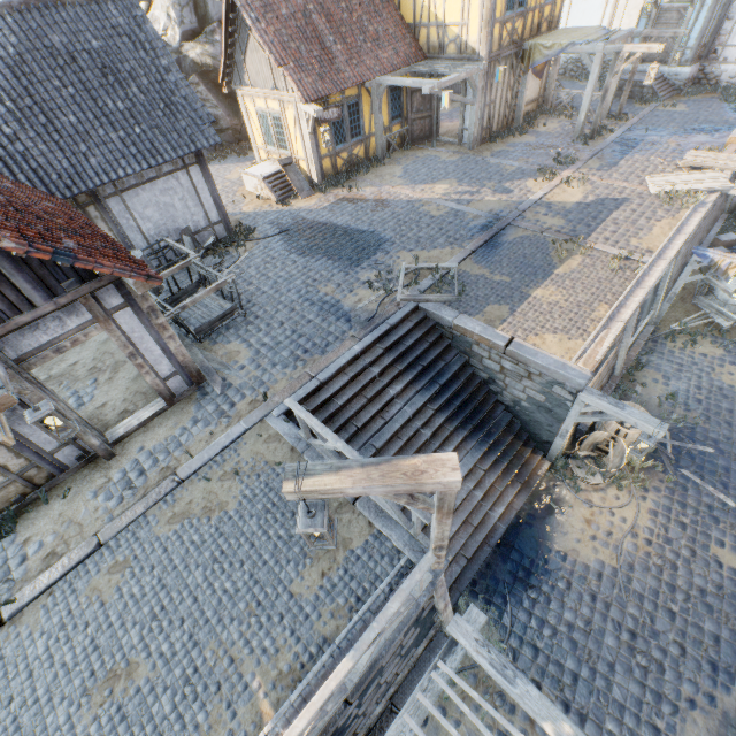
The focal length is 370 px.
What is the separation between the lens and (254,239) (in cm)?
1234

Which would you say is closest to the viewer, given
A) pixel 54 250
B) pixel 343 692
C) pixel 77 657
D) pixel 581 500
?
pixel 343 692

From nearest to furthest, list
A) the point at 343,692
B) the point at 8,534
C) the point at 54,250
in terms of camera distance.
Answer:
1. the point at 343,692
2. the point at 54,250
3. the point at 8,534

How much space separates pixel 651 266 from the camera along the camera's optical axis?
9.27 metres

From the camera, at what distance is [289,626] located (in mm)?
4992

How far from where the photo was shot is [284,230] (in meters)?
12.5

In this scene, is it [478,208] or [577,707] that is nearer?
[577,707]

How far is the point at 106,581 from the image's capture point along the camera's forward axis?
221 inches

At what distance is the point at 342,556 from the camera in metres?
5.52

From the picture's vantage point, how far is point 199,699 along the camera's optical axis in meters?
4.57

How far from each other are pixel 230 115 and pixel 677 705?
25002mm

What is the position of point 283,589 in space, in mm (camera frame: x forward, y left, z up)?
(5297, 1217, -3186)

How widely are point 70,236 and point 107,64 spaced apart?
22.2 feet

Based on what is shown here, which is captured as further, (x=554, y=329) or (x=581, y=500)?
(x=581, y=500)

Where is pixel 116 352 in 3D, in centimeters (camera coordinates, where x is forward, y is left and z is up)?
(921, 629, 39)

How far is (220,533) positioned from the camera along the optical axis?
5.93 m

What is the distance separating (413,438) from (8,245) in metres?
7.27

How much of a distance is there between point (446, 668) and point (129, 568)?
4866 mm

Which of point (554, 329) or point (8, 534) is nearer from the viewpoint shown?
point (8, 534)

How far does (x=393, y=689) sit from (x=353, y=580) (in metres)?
2.61

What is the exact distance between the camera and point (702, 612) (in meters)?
7.22

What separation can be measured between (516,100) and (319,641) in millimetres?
20675

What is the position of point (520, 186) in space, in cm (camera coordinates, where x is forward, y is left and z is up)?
(1302, -539, 641)
